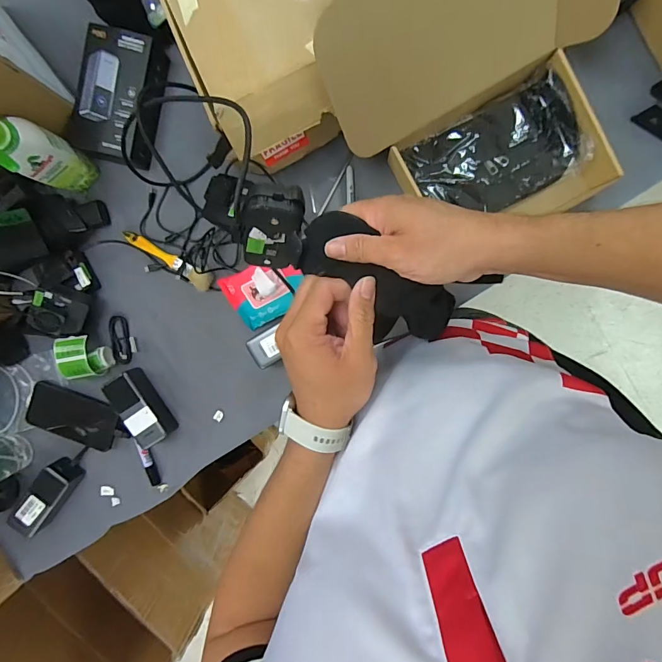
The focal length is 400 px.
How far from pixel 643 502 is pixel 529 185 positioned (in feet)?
1.886

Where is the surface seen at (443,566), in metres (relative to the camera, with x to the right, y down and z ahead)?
(0.057, 0.120, 0.204)

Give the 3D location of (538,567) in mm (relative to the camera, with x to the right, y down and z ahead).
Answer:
(92, 105, 178)

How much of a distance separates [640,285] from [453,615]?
24.5 centimetres

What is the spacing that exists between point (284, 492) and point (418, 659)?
0.197 meters

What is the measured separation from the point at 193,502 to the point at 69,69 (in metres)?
1.144

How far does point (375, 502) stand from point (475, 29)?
58.8cm

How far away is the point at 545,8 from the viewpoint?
1.682ft

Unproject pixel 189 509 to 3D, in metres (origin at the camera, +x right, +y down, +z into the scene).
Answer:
(-0.439, 0.552, 1.240)

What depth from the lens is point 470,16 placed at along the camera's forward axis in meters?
0.506

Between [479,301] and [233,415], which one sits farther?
[479,301]

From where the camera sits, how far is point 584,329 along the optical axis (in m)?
1.389

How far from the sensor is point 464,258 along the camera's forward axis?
28.5cm

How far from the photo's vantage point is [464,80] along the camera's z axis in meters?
0.561

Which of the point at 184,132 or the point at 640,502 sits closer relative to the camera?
the point at 640,502

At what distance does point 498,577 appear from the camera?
183 millimetres

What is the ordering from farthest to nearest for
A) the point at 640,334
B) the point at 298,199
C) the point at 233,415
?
the point at 640,334, the point at 233,415, the point at 298,199

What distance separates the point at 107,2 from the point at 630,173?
33.31 inches

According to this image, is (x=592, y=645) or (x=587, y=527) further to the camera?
(x=587, y=527)

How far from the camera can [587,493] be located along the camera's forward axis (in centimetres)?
19.5

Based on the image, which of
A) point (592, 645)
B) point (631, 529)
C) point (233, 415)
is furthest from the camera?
point (233, 415)

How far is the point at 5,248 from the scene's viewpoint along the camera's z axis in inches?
23.60

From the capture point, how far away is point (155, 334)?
0.688 meters
